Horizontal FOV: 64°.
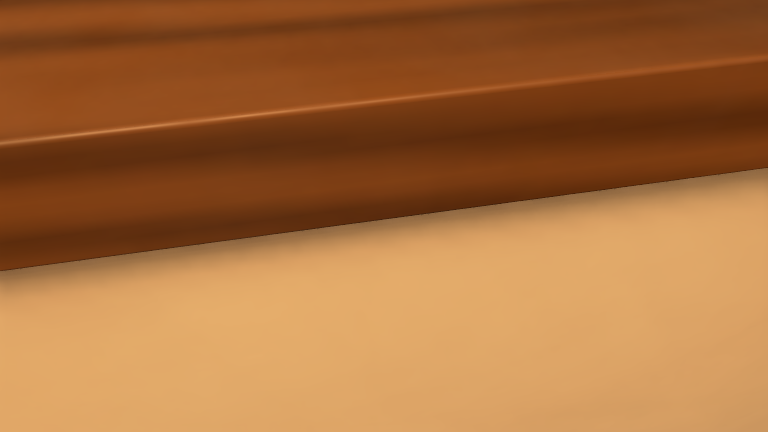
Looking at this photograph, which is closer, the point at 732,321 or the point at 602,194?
the point at 602,194

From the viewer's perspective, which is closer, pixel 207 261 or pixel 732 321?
pixel 207 261

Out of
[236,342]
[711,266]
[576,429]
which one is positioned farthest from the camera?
[576,429]

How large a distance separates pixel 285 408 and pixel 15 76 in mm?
229

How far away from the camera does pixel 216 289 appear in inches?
10.04

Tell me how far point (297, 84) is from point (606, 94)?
3.53 inches

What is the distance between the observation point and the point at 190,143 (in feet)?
0.55

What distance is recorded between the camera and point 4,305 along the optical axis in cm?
23.9

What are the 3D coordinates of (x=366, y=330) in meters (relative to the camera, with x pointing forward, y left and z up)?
(0.299, 0.009, -0.056)

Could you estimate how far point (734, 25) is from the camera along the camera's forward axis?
0.19 meters

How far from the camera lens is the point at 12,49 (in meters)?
0.18

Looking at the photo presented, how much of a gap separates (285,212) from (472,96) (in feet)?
0.22

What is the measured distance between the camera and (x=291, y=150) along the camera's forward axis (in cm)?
17.5

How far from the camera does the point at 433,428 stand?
40.0cm

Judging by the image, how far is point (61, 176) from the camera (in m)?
0.17

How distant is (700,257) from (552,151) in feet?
0.51

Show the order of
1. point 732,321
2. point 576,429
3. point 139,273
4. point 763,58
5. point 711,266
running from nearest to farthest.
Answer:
1. point 763,58
2. point 139,273
3. point 711,266
4. point 732,321
5. point 576,429

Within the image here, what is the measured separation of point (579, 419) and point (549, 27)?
0.33m

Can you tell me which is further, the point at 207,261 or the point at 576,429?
the point at 576,429

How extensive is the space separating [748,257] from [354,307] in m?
0.20

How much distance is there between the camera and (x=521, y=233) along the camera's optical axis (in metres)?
0.26

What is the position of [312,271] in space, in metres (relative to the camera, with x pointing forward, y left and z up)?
(0.257, 0.030, -0.023)

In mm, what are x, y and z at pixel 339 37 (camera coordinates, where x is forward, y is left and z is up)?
(188, 14, 55)
